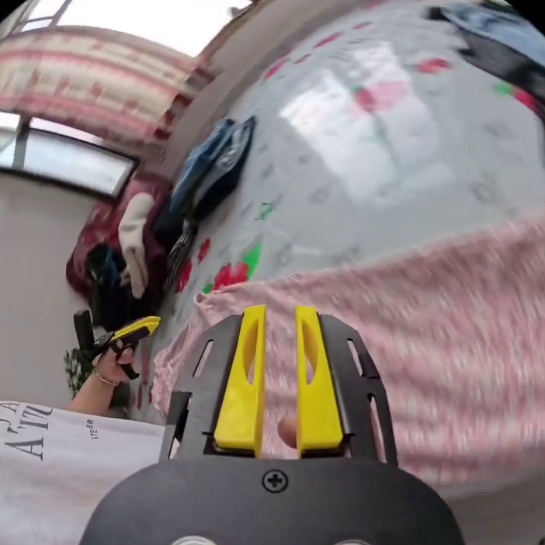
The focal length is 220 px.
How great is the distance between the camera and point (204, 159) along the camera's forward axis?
1.918ft

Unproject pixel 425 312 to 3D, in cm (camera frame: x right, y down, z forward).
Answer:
(13.6, 3.0, 16.5)

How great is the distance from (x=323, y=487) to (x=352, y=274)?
0.712 ft

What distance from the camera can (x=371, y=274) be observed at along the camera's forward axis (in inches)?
8.51

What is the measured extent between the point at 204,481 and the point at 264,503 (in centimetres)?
1.6

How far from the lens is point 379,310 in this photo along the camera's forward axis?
7.81 inches

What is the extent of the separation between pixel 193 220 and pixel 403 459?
2.762 ft

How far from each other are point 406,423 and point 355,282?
0.483 ft

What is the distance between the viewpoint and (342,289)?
235mm

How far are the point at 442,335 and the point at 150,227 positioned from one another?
90.4cm

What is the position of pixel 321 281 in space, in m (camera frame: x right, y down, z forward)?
(0.059, 0.010, 0.256)

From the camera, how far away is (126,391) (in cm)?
100.1

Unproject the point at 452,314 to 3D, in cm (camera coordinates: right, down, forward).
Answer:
(15.3, 2.9, 14.7)

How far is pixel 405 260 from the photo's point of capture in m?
0.20

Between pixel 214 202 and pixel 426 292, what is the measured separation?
0.66 metres

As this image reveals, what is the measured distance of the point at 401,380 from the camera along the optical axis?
0.15m

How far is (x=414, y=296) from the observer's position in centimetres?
17.8

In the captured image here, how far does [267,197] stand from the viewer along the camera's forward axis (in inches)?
17.04
